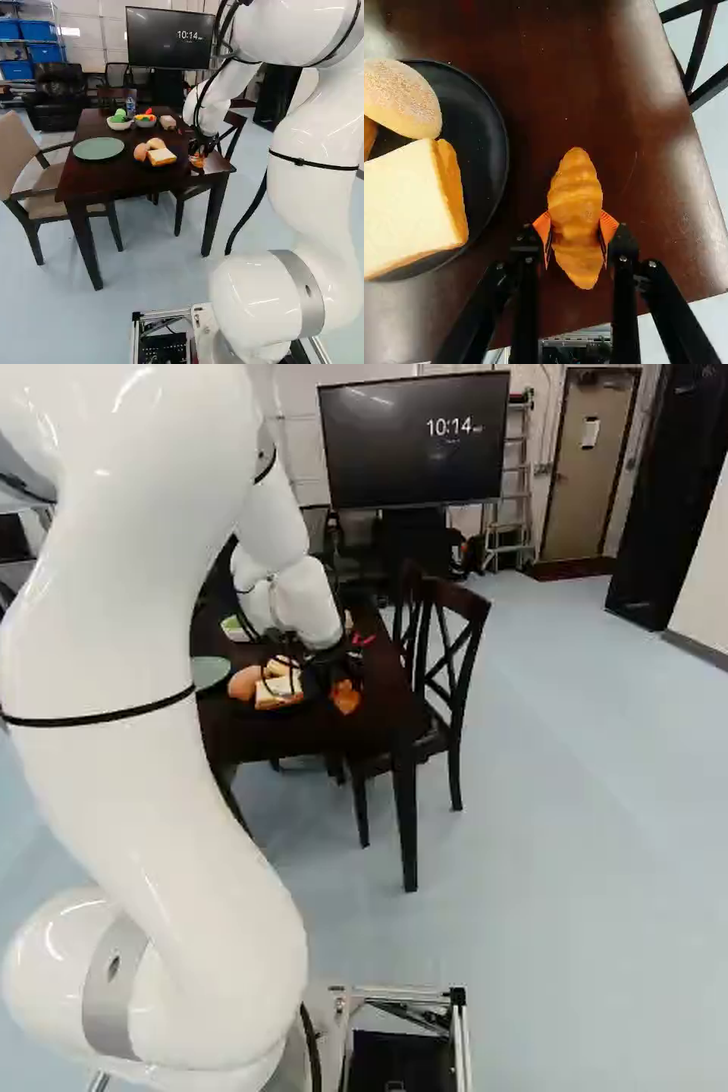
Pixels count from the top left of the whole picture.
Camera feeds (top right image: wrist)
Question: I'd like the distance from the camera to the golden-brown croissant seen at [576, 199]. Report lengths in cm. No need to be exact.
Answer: 17

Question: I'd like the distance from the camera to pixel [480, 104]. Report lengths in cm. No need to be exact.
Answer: 24

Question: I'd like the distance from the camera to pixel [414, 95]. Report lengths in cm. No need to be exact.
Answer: 20

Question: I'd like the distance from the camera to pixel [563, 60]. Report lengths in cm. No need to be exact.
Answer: 25

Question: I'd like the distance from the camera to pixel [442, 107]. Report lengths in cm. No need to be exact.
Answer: 25

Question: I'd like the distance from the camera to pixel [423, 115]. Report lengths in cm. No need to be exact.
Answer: 20

